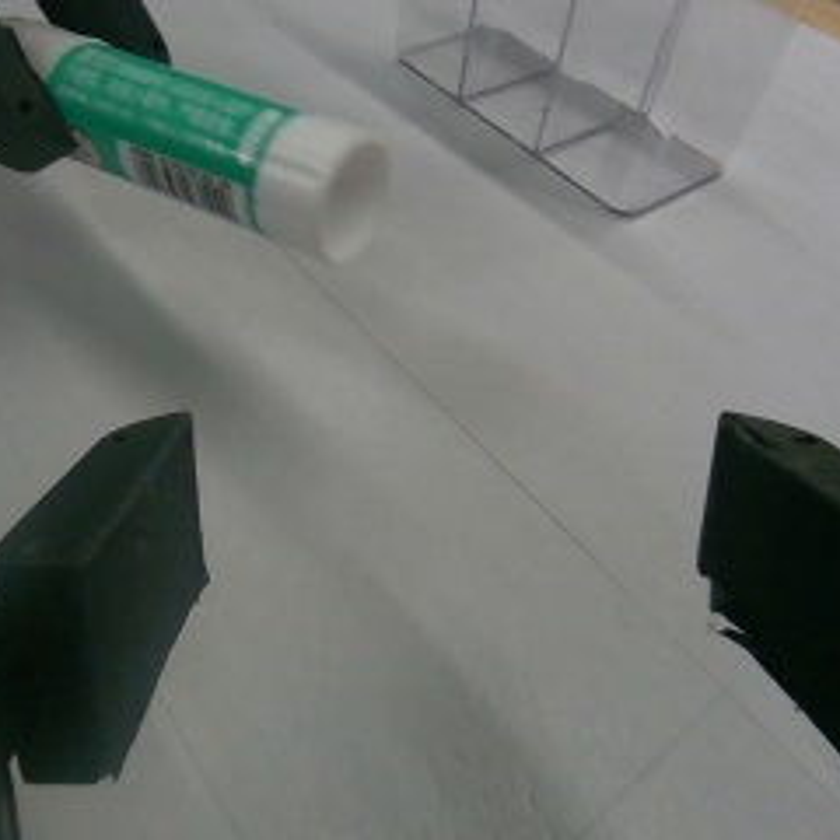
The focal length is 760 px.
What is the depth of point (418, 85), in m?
0.295
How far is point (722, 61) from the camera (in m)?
0.226
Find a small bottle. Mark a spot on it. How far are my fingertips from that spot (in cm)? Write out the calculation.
Where the fingertips would meet: pixel (443, 463), depth: about 11.2 cm
Small bottle: pixel (285, 169), depth: about 13.9 cm
Forward = object depth - fingertip depth = 13.9 - 11.2 = 2.7 cm
Right of the fingertips: about -2.7 cm
Down from the fingertips: about -5.2 cm
Distance = sqrt(forward^2 + right^2 + down^2) = sqrt(2.7^2 + (-2.7)^2 + (-5.2)^2) = 6.5 cm
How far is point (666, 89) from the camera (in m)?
0.223
